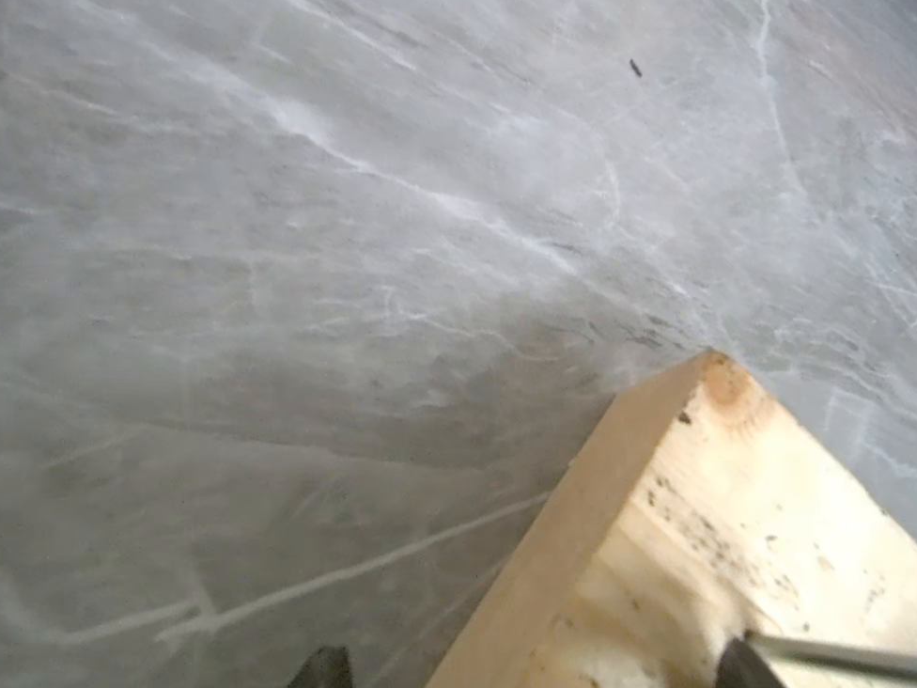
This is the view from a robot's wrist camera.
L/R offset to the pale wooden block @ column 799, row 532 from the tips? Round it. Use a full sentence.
The lateral shift required before the jaws line up with the pale wooden block @ column 799, row 532 is 5 centimetres to the right.
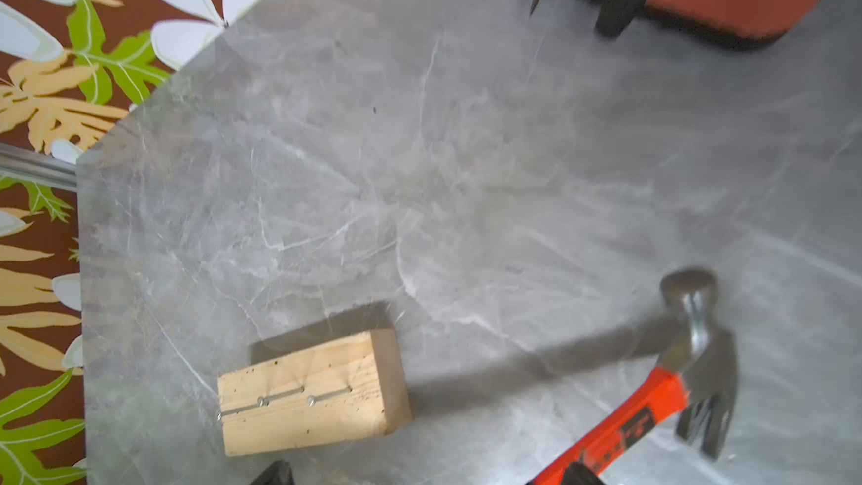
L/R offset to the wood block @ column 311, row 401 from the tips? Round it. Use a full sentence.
The lateral shift required before the jaws line up with the wood block @ column 311, row 401 is 10 centimetres to the left.
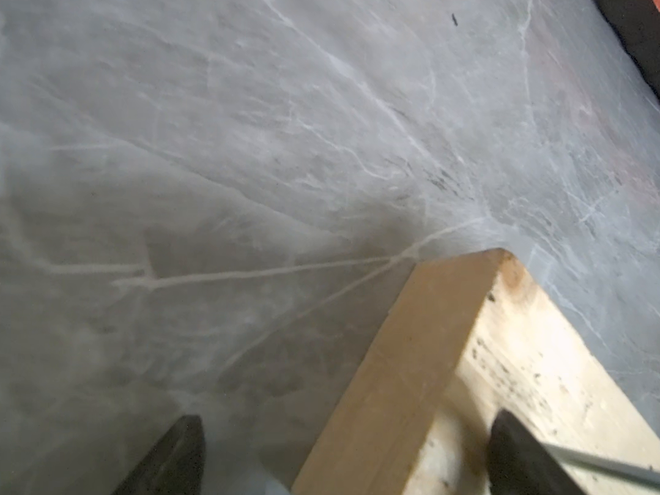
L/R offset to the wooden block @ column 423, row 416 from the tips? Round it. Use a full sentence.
The lateral shift required before the jaws line up with the wooden block @ column 423, row 416 is 2 centimetres to the right.
